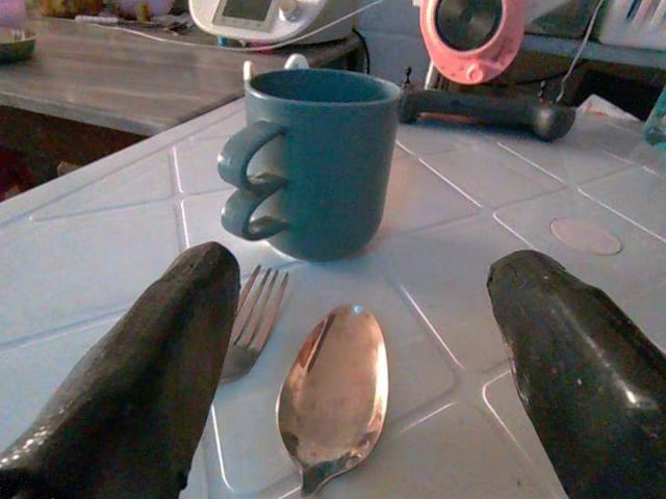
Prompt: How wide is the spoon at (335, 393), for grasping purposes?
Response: ~1.6 inches

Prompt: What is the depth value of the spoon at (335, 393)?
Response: ~6.2 inches

